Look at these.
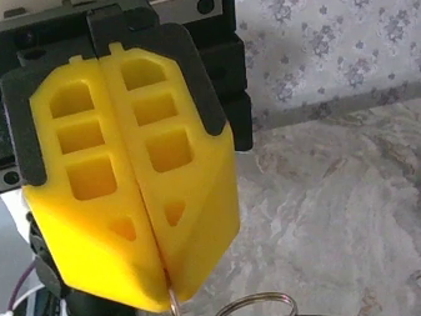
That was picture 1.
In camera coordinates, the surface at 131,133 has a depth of 115 mm.
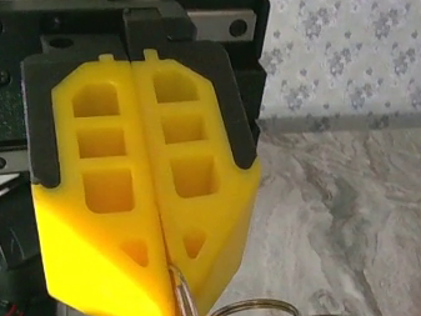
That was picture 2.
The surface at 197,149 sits 111 mm from the camera.
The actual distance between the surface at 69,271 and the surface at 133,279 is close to 18 mm.
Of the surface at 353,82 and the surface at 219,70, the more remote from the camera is the surface at 353,82.
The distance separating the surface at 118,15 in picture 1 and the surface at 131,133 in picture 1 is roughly 41 mm.
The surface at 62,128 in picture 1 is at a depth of 115 mm.
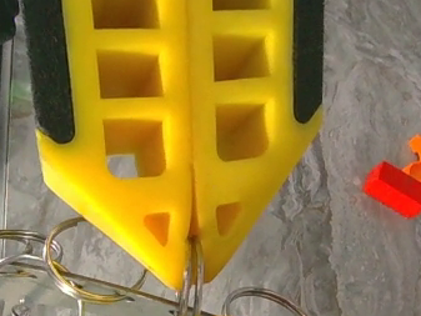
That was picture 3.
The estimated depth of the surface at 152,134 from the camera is 89 mm.
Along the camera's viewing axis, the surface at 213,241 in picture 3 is 89 mm out.
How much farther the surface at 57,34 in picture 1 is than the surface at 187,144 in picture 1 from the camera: 24 mm.
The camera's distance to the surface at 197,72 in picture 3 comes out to 83 mm.
